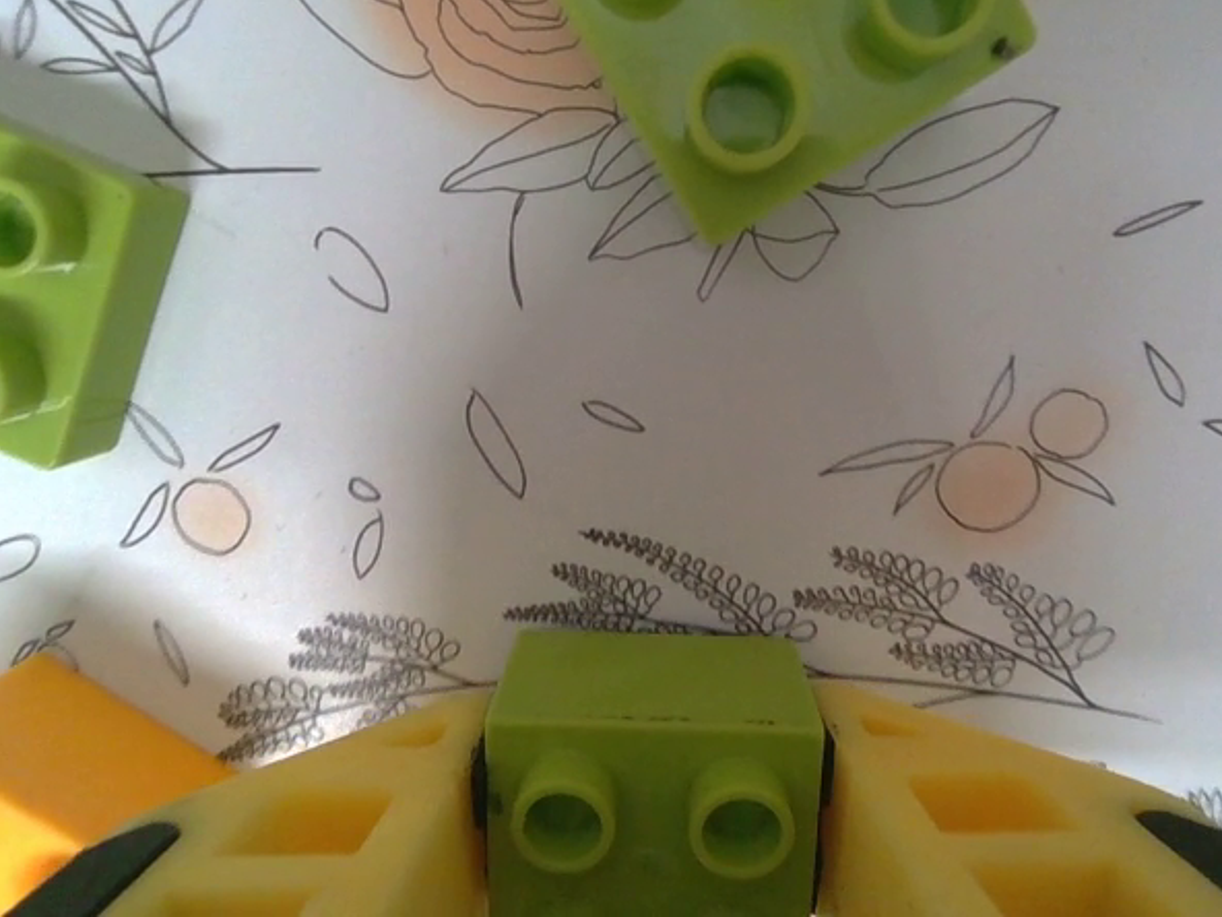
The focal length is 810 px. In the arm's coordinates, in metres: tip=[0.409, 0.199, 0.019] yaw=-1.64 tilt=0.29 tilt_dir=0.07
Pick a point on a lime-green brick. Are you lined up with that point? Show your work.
Lime-green brick: pixel (651, 750)
Where the gripper would land: (652, 728)
Error right in the image ≈ 0.000 m
Error up in the image ≈ 0.008 m (measured parallel to the ground, though from here the point appears below the landing spot)
Image right, in the arm's axes = (cos(yaw), sin(yaw)) = (cos(-1.64), sin(-1.64)) = (-0.069, -0.998)
Image up, in the arm's axes = (-sin(yaw), cos(yaw)) = (0.998, -0.069)
Move = error right × image right + error up × image up = 0.000 × (-0.069, -0.998) + 0.008 × (0.998, -0.069) = (0.008, -0.001) m
Target = tip + move = (0.409, 0.199) + (0.008, -0.001) = (0.417, 0.198) m
Distance to move = √(0.008² + (-0.001)²) = 0.008 m
Lined up (within 0.02 m)? 0.008 < 0.02, so yes
